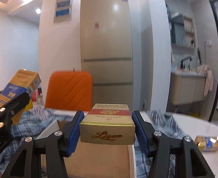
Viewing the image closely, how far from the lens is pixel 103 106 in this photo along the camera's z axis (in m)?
0.160

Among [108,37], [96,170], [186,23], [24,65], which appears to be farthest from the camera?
[24,65]

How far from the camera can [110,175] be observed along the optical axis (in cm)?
17.6

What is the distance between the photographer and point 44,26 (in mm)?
1364

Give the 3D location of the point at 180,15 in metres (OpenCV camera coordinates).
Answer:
(1.287, -1.292, 1.242)

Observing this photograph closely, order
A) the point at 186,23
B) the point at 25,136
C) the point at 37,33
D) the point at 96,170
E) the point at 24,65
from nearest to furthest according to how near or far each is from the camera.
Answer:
the point at 96,170, the point at 25,136, the point at 186,23, the point at 24,65, the point at 37,33

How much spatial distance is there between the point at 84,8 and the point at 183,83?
1.475 meters

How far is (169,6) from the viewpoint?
48.93 inches

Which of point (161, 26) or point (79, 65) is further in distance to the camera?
point (79, 65)

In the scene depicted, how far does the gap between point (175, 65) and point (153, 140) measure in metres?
1.853

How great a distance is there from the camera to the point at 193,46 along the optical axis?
1.376m

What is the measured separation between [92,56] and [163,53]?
31.63 inches

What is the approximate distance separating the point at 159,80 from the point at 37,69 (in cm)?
330.5

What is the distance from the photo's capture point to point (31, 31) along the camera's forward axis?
2.219m

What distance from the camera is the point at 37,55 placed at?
2.696 m

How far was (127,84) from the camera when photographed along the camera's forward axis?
108.8 centimetres

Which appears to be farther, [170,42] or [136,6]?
[136,6]

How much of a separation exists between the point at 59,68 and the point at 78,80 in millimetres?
1231

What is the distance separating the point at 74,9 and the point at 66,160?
73.68 inches

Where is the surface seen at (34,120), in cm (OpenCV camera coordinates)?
(-29.1, 12.8, 33.4)

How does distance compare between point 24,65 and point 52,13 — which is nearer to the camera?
point 52,13

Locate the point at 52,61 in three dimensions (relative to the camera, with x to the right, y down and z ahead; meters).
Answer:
(-0.911, -0.433, 1.523)

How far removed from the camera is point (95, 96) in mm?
1125
